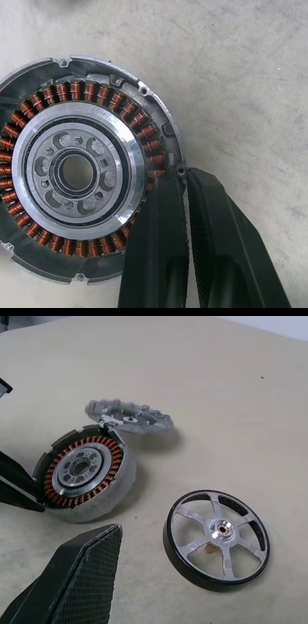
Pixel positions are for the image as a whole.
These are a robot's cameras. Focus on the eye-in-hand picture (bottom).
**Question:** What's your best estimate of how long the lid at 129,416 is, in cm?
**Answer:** 8.9 cm

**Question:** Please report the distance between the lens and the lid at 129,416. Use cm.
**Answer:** 30.1 cm

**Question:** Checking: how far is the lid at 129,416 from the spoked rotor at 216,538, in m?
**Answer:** 0.149 m

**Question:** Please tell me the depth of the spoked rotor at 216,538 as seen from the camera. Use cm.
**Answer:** 24.8 cm

